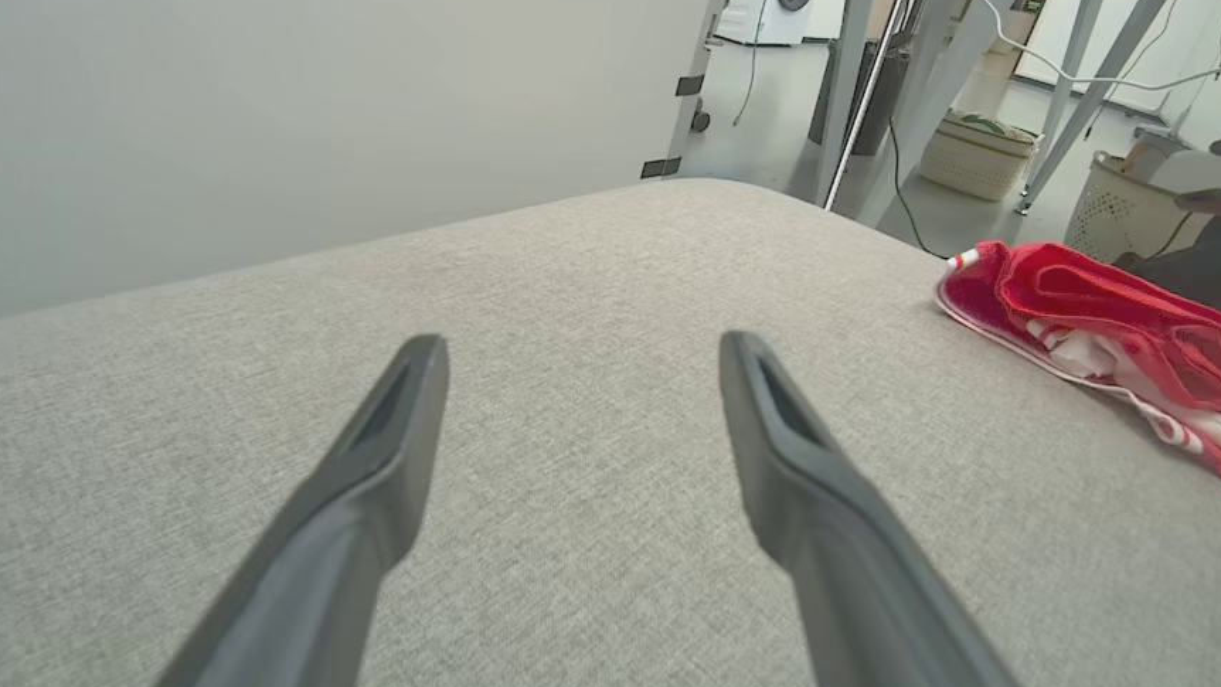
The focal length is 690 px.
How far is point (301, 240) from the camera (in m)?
0.55
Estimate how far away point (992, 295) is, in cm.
37.2
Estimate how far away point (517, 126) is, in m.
0.64
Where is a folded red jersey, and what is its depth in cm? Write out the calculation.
Pixel: (1155, 351)
Endpoints: (1116, 397), (1176, 295)
Span in pixels = √((1176 - 1116)² + (397 - 295)²) = 118 px
Real span ≈ 5.6 cm
Distance from the camera = focal length · real span / span in pixels = 690 · 5.6 / 118 = 32.7 cm
